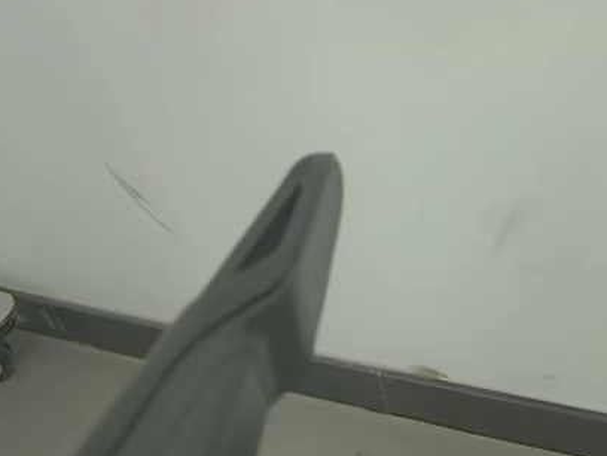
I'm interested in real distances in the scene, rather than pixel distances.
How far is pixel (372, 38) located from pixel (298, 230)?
26.8cm
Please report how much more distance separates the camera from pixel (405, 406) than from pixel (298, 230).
43.2cm
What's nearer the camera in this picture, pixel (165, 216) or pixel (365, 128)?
Pixel (365, 128)
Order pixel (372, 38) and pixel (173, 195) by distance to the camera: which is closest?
Pixel (372, 38)
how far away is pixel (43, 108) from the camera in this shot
50.2cm
